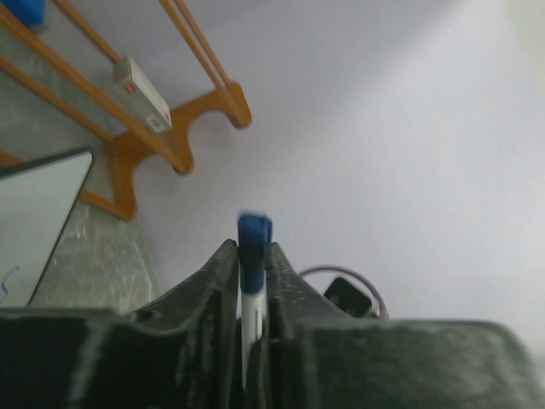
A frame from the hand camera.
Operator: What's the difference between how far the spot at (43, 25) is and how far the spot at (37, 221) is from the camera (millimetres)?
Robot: Roughly 83 mm farther from the camera.
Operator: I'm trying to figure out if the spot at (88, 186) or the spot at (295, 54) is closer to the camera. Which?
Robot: The spot at (88, 186), I think.
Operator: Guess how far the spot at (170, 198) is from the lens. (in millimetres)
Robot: Roughly 813 mm from the viewpoint.
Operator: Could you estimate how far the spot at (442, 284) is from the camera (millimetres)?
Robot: 720 mm, roughly.
